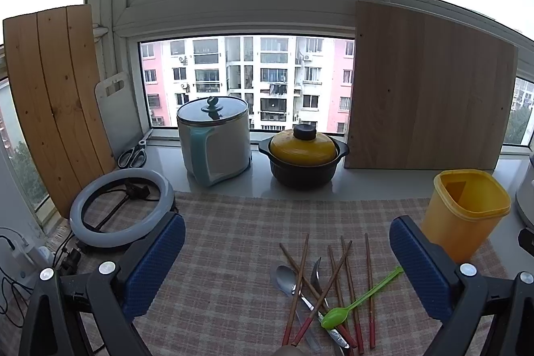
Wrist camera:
**Question:** What's nearer the camera in this picture, the metal spoon seen at 286,279 or the yellow lid?
**Answer:** the metal spoon

**Question:** Quick check: how far is the green plastic spoon seen at 358,300 from the metal fork seen at 315,273? [millimeters]
**Answer:** approximately 81 mm

**Question:** The teal-and-white kettle width? [millimeters]
**Answer:** approximately 158 mm

**Question:** Order the large wooden board and the metal fork by distance to the camera: which is closest?
**Answer:** the metal fork

